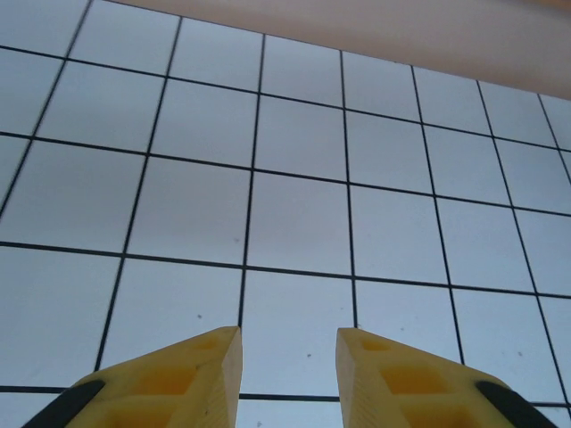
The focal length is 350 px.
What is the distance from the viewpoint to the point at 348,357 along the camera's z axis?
0.079 meters

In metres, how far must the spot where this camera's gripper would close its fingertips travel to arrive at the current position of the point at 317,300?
0.218

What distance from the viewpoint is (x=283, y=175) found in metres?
0.353

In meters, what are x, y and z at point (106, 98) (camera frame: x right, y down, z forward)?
(-0.176, -0.117, 0.347)

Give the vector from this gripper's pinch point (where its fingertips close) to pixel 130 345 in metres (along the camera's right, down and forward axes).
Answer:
(-0.116, 0.062, 0.168)

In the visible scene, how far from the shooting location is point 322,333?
0.295m

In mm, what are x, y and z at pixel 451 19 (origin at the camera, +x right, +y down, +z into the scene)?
(202, -238, 422)

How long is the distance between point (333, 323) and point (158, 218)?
0.577 ft

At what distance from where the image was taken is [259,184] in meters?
0.343

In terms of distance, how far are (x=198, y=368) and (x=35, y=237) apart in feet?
0.910

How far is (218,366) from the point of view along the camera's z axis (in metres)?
0.070

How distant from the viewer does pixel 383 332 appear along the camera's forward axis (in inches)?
12.08

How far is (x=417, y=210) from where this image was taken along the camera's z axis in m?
0.369

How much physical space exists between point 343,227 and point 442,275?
10.8cm

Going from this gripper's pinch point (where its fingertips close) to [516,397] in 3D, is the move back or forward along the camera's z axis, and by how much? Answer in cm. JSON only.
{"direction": "back", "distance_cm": 3.4}

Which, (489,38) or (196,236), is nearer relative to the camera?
(196,236)

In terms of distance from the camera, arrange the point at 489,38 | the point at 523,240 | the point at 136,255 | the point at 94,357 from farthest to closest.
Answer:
the point at 489,38, the point at 523,240, the point at 136,255, the point at 94,357

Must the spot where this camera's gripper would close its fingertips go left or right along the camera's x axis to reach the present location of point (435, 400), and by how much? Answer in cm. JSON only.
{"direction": "right", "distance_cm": 2.4}

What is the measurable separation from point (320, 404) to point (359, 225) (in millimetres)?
163

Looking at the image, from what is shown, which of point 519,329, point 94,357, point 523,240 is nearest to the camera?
point 94,357

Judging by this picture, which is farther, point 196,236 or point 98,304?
point 196,236

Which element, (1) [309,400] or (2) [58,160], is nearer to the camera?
(1) [309,400]

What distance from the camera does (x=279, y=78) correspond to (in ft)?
1.334

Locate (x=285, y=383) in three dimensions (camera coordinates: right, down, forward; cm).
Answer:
(0.2, 13.1, 27.3)

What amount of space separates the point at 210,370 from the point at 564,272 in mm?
442

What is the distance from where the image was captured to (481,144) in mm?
433

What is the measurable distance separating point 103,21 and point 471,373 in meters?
0.467
